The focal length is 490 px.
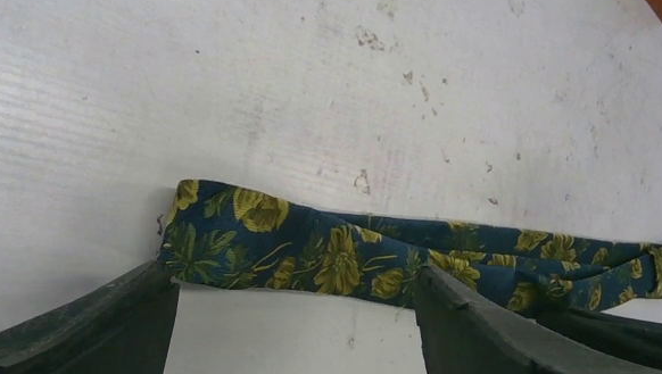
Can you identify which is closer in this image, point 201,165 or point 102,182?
point 102,182

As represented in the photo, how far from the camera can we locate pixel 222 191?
0.21 metres

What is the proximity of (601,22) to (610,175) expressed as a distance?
0.14m

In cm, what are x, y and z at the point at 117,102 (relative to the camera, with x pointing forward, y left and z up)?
(19.6, 8.6, 3.4)

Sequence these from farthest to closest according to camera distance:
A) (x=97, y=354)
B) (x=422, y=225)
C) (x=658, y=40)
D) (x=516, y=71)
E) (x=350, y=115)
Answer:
(x=658, y=40)
(x=516, y=71)
(x=422, y=225)
(x=350, y=115)
(x=97, y=354)

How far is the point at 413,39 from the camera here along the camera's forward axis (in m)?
0.30

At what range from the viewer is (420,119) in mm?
305

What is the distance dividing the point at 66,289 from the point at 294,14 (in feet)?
0.54

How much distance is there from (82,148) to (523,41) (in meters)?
0.32

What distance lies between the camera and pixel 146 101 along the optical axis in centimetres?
20.2

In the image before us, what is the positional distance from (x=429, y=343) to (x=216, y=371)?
12.6cm

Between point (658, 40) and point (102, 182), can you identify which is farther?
point (658, 40)

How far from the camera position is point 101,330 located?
9.5cm

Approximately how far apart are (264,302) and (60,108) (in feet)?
0.40

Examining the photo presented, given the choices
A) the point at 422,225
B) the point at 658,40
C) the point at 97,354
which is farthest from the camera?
the point at 658,40

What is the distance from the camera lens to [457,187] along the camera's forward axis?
32.7 cm

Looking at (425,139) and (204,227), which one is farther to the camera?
(425,139)

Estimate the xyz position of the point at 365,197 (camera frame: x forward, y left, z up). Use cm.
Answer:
(27.7, -1.9, -0.6)

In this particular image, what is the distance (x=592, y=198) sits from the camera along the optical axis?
1.443 feet

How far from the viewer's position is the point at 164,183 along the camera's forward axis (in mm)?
206

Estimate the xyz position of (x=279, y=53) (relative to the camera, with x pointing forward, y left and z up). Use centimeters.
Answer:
(24.4, 2.6, 6.5)

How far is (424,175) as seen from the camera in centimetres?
30.7

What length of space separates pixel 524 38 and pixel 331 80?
0.19 meters
